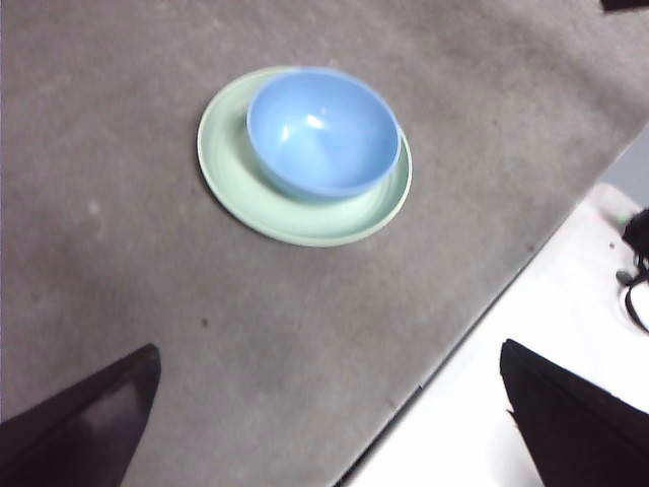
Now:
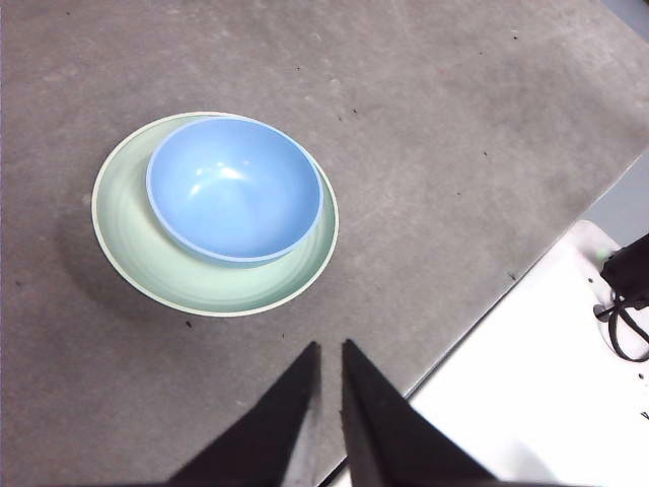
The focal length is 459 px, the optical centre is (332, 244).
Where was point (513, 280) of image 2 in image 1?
[531, 252]
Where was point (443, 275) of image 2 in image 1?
[458, 254]
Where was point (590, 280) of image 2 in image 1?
[612, 246]
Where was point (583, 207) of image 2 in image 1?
[601, 169]
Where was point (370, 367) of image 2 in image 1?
on the gripper
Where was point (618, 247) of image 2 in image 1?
[639, 209]
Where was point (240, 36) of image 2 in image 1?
[232, 24]
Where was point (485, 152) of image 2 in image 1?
[494, 121]
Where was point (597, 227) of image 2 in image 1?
[618, 190]
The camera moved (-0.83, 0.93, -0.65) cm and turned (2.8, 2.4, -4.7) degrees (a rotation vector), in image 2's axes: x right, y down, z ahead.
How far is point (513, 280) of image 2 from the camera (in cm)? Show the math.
Match in image 1: (531, 252)
Lens distortion: small
Corrected for the turn = (531, 252) rotated by (-2.8, -2.4, 4.7) degrees = (507, 289)
Disparity in y = 289 - 280 = 9 px, too small to triangulate
Depth: about 47.4 cm
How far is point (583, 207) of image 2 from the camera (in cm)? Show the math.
Match in image 1: (601, 169)
Lens distortion: small
Corrected for the turn = (601, 169) rotated by (-2.8, -2.4, 4.7) degrees = (579, 214)
Disparity in y = 214 - 207 = 7 px, too small to triangulate
Depth: about 55.8 cm
